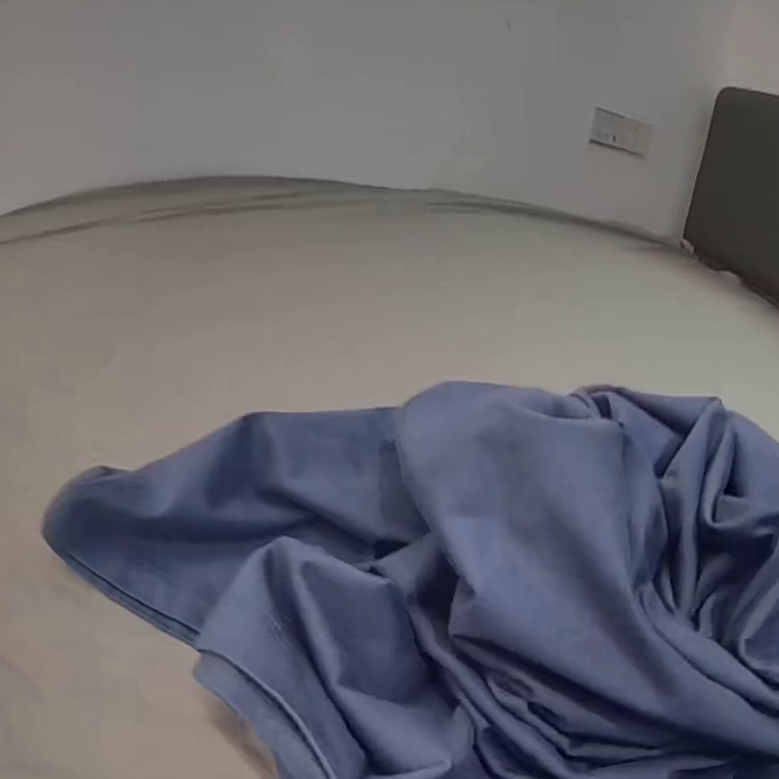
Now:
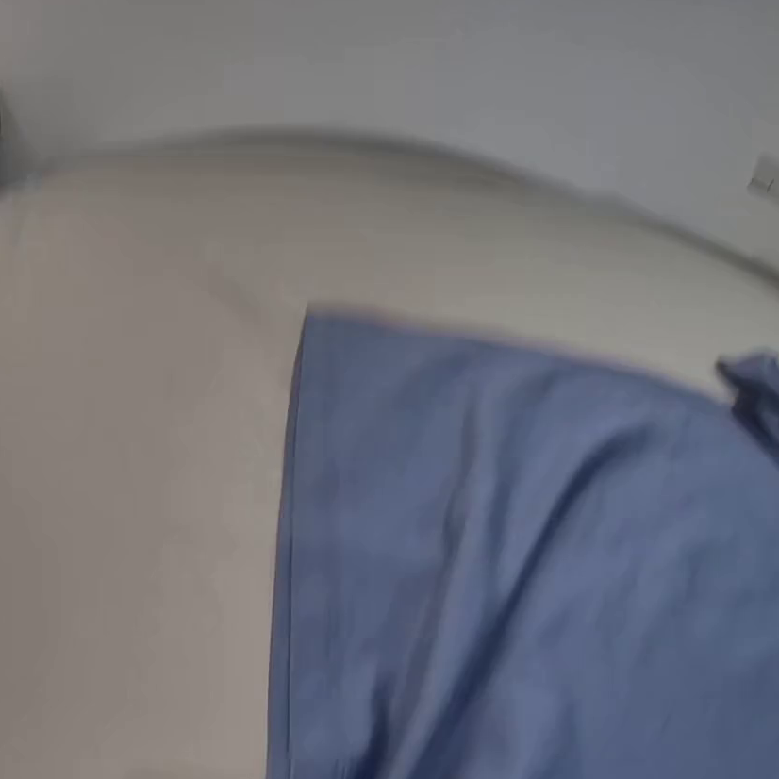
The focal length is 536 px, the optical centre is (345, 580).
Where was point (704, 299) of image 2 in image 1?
[513, 267]
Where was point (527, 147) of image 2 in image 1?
[336, 148]
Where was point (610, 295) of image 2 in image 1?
[362, 289]
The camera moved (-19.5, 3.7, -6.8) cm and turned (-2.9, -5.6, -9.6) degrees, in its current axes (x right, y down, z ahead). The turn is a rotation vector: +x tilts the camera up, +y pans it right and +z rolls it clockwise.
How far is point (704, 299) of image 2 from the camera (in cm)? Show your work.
Match in image 1: (513, 267)
Lens distortion: too large to triangulate
Estimated depth ~ 60.0 cm
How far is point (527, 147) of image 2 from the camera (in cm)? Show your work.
Match in image 1: (336, 148)
Lens distortion: too large to triangulate
Estimated depth ~ 93.6 cm
